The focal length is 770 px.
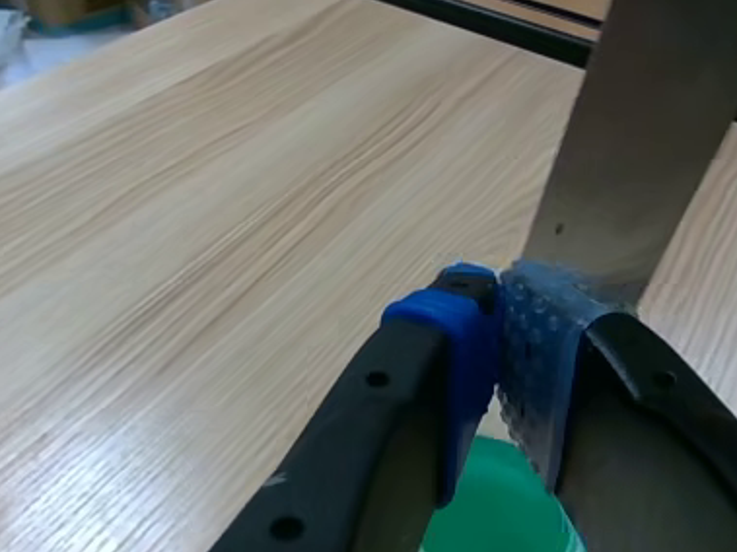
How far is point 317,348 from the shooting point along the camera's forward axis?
0.345m

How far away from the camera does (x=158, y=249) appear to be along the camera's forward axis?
38.7cm

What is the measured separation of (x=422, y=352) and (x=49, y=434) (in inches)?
9.62

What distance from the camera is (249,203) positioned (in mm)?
423

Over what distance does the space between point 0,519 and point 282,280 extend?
15.7 centimetres

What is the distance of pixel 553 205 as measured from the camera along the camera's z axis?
14.6cm

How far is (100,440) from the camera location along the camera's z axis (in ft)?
0.988

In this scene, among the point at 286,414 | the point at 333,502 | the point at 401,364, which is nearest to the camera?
the point at 333,502

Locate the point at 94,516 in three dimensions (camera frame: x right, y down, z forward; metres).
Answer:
(-0.095, 0.084, 0.277)

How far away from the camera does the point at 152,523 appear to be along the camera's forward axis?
27.6 centimetres

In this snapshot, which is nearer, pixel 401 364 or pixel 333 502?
pixel 333 502

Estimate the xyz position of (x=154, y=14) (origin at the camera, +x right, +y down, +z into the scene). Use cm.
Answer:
(-62.0, -76.5, 228.1)

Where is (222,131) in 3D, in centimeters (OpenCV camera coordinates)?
(-8.8, -8.9, 47.7)

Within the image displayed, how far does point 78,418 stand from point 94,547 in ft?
0.187

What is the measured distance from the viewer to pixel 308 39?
0.585 m

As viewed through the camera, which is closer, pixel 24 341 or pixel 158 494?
pixel 158 494

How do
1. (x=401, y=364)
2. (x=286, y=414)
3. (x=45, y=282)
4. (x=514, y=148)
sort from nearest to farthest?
(x=401, y=364), (x=286, y=414), (x=45, y=282), (x=514, y=148)

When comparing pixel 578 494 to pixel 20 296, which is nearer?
pixel 578 494

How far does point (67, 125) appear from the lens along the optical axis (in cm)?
46.8

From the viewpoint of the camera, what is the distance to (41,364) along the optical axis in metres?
0.328

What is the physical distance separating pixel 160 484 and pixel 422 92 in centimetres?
34.4

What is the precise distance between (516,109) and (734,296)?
20.7cm

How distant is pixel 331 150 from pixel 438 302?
36.8 cm
